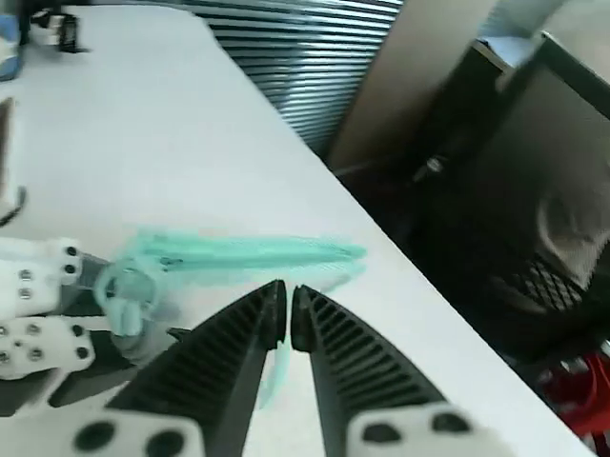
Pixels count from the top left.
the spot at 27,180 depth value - 15.8 in
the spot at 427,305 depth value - 20.3 in
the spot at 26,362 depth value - 6.3 in
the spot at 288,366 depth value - 15.5 in
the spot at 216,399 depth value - 3.4 in
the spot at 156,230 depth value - 16.8 in
